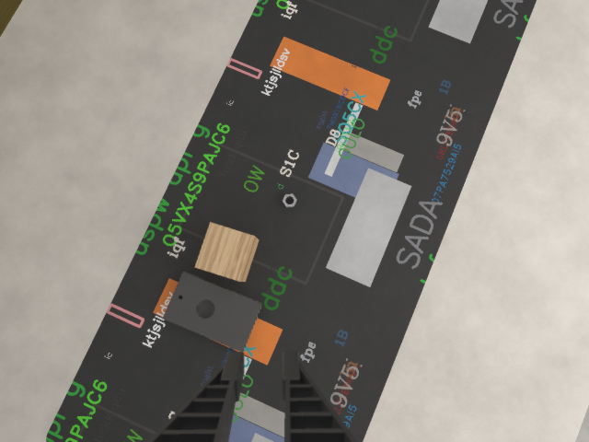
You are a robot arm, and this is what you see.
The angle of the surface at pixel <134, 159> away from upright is 90°.
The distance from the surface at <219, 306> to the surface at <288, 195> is 5.0 in.
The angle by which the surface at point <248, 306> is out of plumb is 90°.
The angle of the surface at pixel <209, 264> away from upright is 90°.
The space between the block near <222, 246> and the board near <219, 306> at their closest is 0.4 in.
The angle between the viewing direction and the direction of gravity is 8°.
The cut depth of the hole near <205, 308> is 0.2 in.
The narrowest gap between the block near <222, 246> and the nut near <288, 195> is 1.7 in.
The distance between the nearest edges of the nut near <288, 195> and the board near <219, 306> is 3.8 in.
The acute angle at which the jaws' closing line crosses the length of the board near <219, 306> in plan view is 22°.
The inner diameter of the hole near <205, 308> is 0.7 in.
